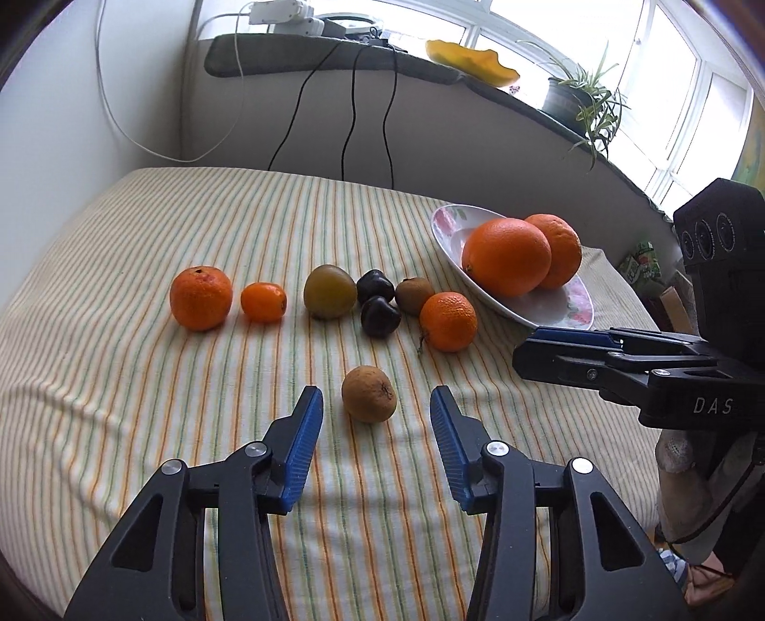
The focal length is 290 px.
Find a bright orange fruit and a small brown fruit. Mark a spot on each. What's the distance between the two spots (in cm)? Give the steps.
Bright orange fruit: at (200, 292), depth ≈ 13.7 cm
Small brown fruit: at (370, 400), depth ≈ 12.9 cm
Gap across the image ≈ 10.5 cm
Depth gap = 13.7 - 12.9 = 0.8 cm
Straight-line distance = sqrt(gap across the image^2 + depth gap^2) = sqrt(10.5^2 + 0.8^2) = 10.5 cm
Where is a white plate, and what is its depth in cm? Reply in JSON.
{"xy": [567, 307], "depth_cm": 24.1}
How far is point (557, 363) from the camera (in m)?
0.111
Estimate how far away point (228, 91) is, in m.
0.331
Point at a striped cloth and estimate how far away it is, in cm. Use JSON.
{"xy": [391, 527], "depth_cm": 10.7}
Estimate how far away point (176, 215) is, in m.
0.216
